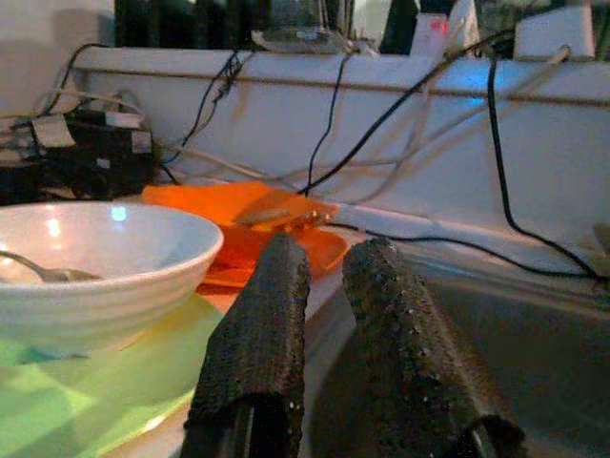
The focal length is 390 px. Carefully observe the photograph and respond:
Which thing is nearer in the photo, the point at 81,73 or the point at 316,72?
the point at 316,72

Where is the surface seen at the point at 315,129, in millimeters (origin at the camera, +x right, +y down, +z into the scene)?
(18, -139, 542)

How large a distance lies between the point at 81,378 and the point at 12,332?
0.043 m

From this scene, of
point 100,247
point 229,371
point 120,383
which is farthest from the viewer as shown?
point 100,247

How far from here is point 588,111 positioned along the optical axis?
41.2 centimetres

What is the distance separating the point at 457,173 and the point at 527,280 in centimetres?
15.0

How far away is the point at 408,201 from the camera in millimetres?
518

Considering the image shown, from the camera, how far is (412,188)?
51.0 cm

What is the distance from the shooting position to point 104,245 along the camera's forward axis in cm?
28.3

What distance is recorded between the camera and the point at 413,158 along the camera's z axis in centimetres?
49.7

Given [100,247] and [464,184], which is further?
[464,184]

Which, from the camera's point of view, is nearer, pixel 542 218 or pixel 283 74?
pixel 542 218

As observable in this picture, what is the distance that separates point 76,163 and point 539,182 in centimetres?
65.3

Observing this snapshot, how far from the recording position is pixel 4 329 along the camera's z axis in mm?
178

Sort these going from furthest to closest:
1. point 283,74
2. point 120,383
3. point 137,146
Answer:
point 137,146 > point 283,74 > point 120,383

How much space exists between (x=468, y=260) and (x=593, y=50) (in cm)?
25.3

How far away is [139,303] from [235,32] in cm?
56.4

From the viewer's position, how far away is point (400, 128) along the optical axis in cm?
49.2

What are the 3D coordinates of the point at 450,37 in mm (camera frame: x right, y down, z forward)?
(179, -230, 460)

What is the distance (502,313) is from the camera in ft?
1.313

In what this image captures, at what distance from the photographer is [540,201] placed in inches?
17.69

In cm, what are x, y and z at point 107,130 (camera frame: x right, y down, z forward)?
(-30.7, -15.1, 59.4)

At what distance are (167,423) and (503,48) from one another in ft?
1.643
